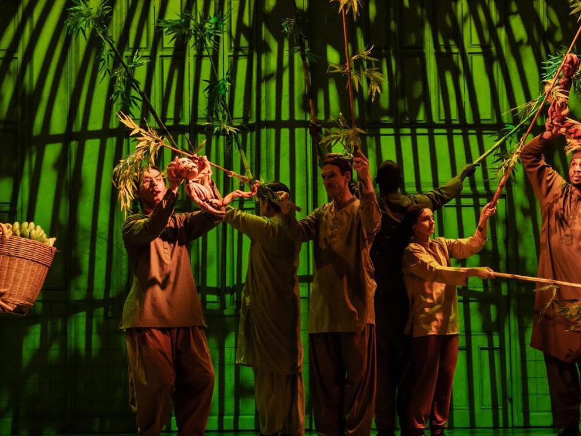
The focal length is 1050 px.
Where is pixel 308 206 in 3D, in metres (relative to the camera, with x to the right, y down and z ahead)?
(0.13, -0.08, 7.88)

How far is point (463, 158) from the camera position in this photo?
806cm

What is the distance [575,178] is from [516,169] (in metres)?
2.18

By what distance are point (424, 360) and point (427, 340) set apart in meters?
0.11

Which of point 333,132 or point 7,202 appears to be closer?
point 333,132

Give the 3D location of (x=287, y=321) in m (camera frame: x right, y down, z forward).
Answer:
(-0.02, 0.56, 5.69)

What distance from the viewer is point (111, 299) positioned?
7.73 meters

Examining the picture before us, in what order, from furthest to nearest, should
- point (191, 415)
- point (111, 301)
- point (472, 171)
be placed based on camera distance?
point (111, 301), point (472, 171), point (191, 415)

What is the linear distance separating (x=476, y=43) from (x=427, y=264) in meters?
3.02

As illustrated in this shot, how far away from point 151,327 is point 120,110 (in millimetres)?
2612

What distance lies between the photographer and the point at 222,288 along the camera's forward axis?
7.76 meters

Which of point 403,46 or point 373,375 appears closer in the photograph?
point 373,375

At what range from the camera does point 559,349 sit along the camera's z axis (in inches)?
227

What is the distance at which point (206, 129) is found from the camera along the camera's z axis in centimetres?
801

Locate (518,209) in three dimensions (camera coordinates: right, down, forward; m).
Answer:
(1.70, -0.06, 7.98)

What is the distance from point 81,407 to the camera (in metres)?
7.63

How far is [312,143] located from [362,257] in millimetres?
2587

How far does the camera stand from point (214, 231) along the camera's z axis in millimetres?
7862

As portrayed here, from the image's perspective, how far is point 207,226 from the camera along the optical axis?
5.36m

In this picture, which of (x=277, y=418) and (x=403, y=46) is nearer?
(x=277, y=418)

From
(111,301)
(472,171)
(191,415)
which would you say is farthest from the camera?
(111,301)

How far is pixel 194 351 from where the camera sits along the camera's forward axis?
17.2 feet

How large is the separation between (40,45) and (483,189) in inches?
139
